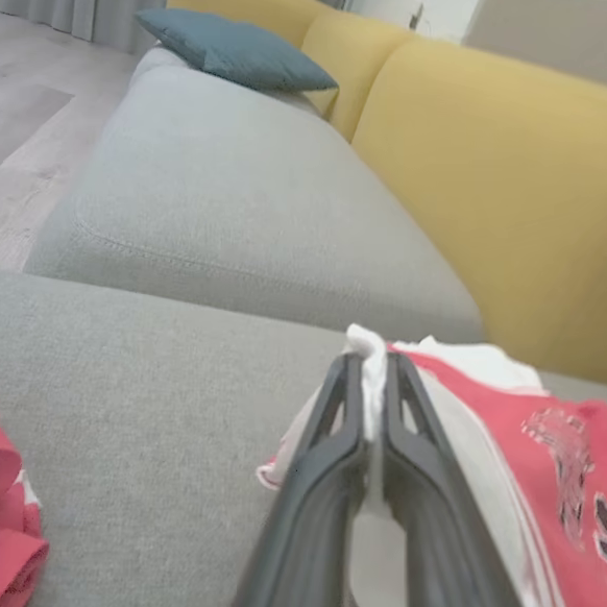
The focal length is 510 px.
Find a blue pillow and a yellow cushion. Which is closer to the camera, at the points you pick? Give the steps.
Blue pillow: pixel (233, 50), depth ≈ 144.4 cm
Yellow cushion: pixel (600, 210), depth ≈ 63.4 cm
Depths: 63.4 < 144.4
Closer: yellow cushion
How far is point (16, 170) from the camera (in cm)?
126.3
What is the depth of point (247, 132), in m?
0.94
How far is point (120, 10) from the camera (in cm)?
297.7
